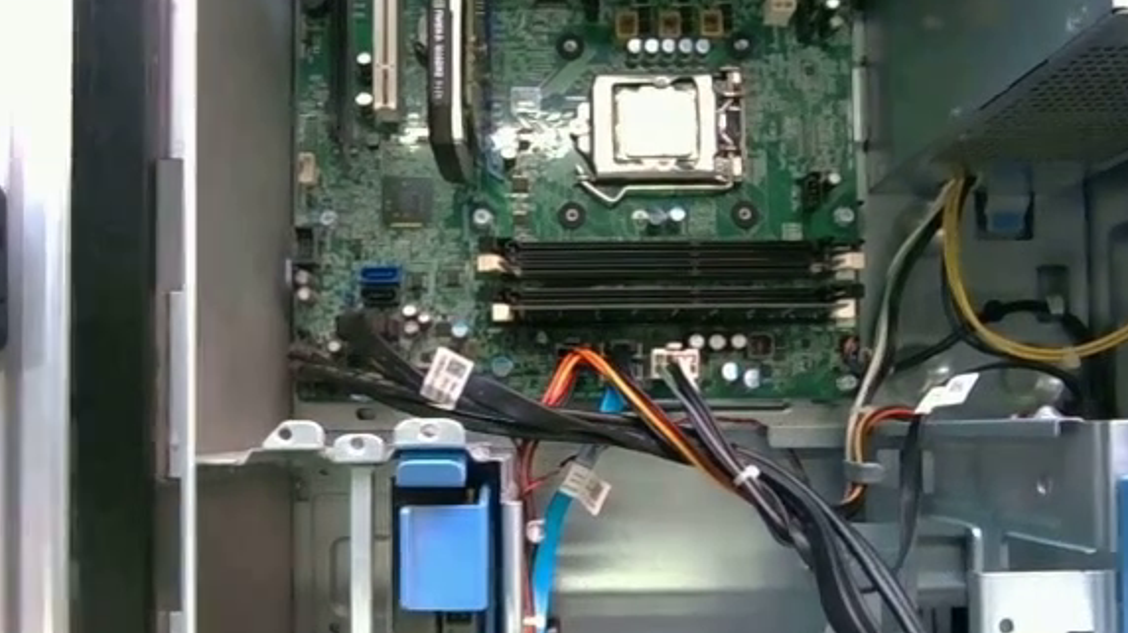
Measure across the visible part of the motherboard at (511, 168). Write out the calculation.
Real span ≈ 24.3 cm
Opposite edges: (296, 168), (856, 168)
Apparent span = 856 − 296 = 560 px
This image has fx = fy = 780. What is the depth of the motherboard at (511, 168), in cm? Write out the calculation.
Distance = focal length × real span ÷ apparent span = 780 × 24.3 ÷ 560 = 33.8 cm
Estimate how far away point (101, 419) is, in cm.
17.7
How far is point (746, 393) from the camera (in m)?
0.336
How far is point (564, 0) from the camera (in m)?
0.338
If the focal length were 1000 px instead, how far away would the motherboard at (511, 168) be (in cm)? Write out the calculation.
Distance = focal length × real span ÷ apparent span = 1000 × 24.3 ÷ 560 = 43.4 cm
